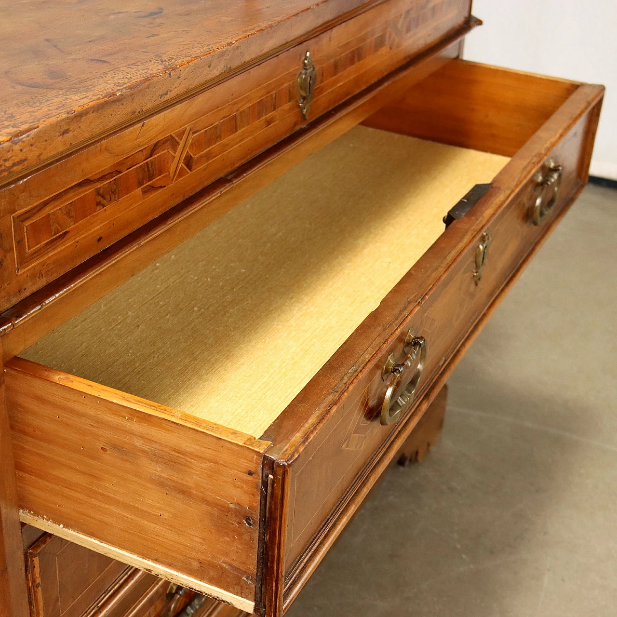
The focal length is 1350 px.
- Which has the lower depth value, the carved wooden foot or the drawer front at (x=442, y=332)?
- The drawer front.
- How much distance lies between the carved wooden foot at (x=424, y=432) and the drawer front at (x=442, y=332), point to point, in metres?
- I get 0.79 meters.
